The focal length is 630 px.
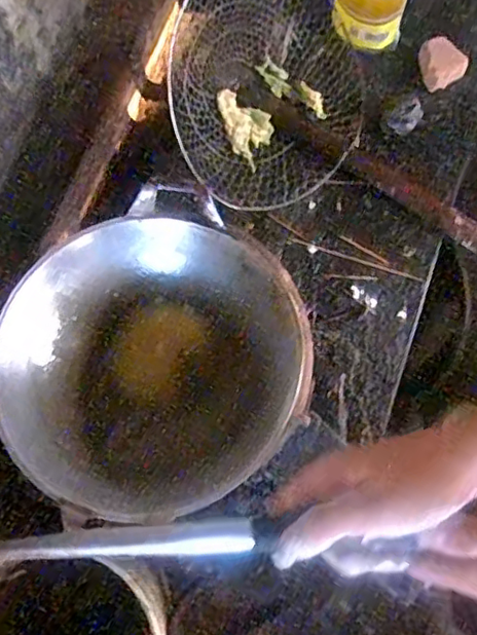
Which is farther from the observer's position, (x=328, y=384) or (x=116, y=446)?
(x=328, y=384)

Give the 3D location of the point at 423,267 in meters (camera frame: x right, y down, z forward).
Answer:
(0.249, -0.068, 0.839)

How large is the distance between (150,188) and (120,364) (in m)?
0.187

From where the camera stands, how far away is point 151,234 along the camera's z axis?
67.1cm

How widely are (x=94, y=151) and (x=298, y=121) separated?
2.062 feet

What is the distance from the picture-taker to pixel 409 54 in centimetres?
91.2

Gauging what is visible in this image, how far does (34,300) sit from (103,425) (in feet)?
0.484

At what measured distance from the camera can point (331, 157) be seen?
34.93 inches

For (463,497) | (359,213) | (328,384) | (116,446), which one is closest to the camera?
(463,497)

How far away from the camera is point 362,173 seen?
87.8cm

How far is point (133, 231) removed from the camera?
67.0 cm

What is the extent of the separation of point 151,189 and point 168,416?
23.6 centimetres

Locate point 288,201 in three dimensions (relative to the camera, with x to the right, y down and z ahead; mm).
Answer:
(70, -162, 871)

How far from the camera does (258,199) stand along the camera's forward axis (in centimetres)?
86.6

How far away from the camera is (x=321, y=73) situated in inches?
37.03

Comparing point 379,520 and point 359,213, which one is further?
point 359,213

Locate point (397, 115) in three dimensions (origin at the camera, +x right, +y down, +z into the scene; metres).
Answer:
(0.225, -0.287, 0.876)

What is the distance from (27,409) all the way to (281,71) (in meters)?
0.613

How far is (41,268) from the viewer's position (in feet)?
2.145

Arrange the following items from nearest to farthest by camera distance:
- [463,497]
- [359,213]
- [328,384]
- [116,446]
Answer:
1. [463,497]
2. [116,446]
3. [328,384]
4. [359,213]

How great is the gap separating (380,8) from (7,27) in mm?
537

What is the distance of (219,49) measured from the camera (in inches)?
35.14

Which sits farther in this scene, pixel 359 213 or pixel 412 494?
pixel 359 213
